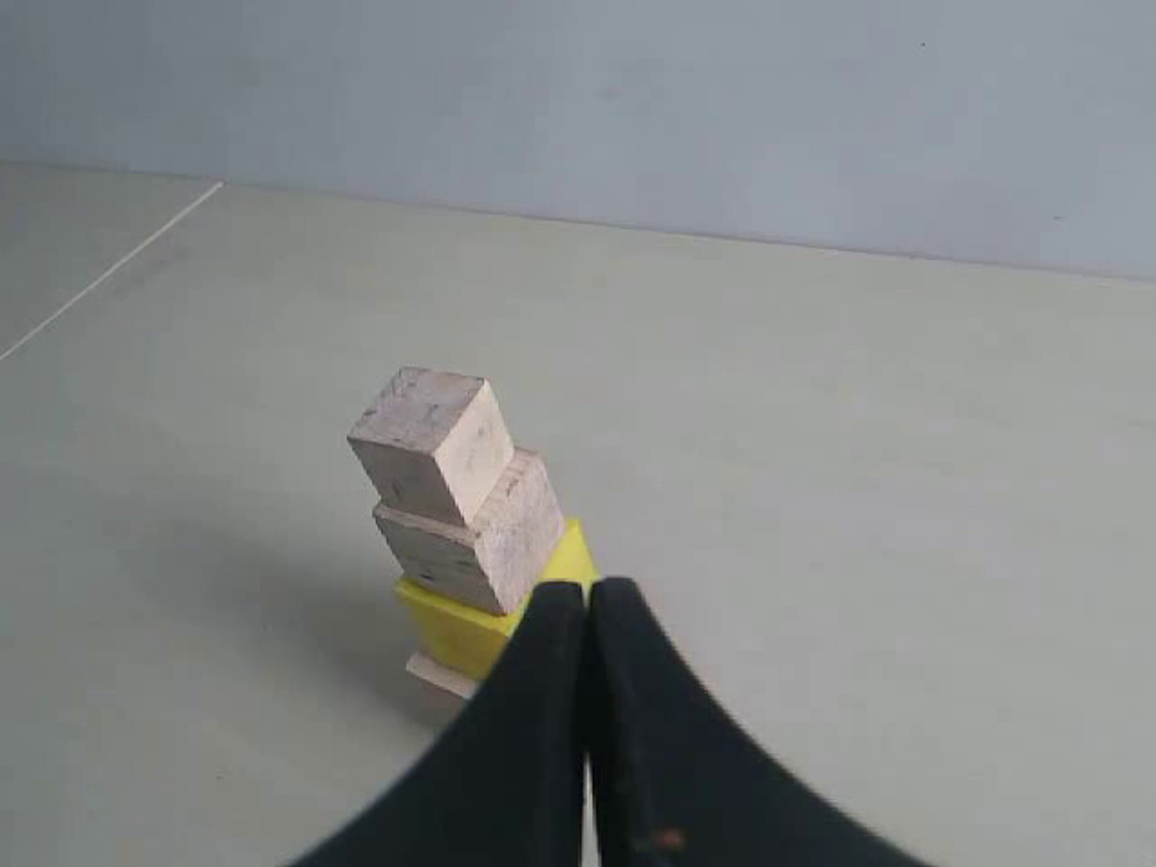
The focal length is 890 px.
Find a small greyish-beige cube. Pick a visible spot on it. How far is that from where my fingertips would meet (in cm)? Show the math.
Where the fingertips would meet: at (586, 649), depth ≈ 12.0 cm
Small greyish-beige cube: at (430, 443), depth ≈ 31.0 cm
Ahead = object depth - fingertip depth = 31.0 - 12.0 = 19.0 cm
Right of the fingertips ≈ -5.2 cm
Down from the fingertips ≈ -1.8 cm
Distance = sqrt(ahead^2 + right^2 + down^2) = sqrt(19.0^2 + (-5.2)^2 + (-1.8)^2) = 19.8 cm
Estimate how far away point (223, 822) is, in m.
0.467
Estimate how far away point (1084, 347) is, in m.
0.582
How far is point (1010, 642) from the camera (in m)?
0.449
